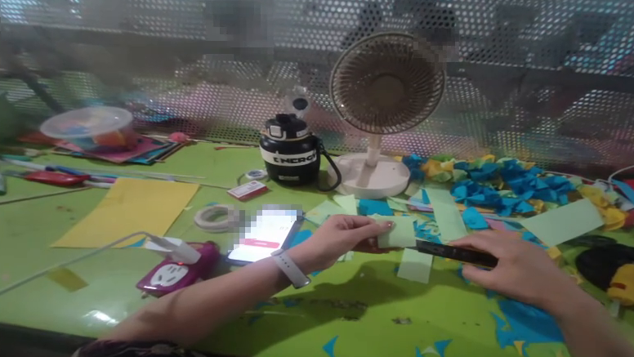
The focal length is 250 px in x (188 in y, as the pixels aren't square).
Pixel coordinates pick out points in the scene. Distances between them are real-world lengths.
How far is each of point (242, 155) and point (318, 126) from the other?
24.9 cm

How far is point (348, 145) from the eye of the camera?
27.66 inches

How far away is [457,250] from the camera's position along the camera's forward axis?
0.271 metres

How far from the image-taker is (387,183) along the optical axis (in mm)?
533

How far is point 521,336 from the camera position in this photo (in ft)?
0.785

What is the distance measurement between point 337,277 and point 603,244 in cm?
48.1

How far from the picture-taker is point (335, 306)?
30.1 cm

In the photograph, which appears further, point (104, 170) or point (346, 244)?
point (104, 170)

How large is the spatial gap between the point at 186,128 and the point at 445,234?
738mm

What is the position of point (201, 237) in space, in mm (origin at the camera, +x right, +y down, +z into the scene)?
(-192, 133, 438)

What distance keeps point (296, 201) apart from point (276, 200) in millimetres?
43

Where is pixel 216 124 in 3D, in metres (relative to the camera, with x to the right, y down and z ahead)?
(-0.261, -0.180, 0.777)

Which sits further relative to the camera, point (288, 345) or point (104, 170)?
point (104, 170)

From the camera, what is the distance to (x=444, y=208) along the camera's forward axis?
0.482 metres

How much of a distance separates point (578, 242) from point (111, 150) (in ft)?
3.428

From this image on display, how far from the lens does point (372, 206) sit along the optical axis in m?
0.490

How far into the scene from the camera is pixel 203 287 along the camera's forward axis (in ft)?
0.832

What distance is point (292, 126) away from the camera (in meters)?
0.504

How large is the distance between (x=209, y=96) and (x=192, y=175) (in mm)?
524

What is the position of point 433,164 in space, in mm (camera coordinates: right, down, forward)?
(281, -44, 603)
